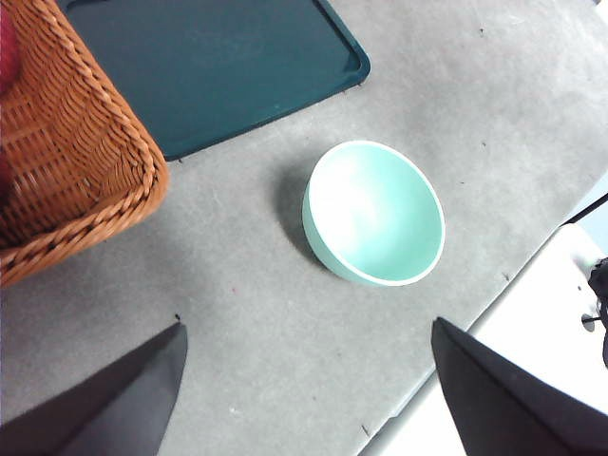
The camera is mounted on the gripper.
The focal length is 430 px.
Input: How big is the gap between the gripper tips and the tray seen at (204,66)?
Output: 32.0 cm
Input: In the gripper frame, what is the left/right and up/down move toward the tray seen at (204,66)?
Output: 9.4 cm to the left, then 7.1 cm up
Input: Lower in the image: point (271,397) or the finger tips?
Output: point (271,397)
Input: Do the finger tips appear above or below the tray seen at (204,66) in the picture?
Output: below
